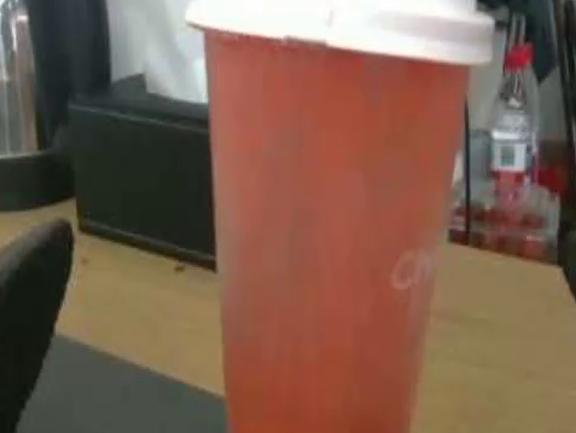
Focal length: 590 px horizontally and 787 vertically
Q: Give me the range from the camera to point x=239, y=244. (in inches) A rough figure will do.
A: I'd estimate 7 inches.
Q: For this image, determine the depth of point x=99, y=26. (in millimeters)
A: 535 millimeters.
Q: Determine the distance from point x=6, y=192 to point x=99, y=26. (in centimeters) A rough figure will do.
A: The distance is about 16 centimeters.
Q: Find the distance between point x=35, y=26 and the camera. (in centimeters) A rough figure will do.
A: 56 centimeters from the camera.
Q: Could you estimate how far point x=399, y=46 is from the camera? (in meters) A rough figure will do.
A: Estimated at 0.14 meters.
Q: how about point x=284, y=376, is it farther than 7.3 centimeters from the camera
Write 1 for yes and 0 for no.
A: 1
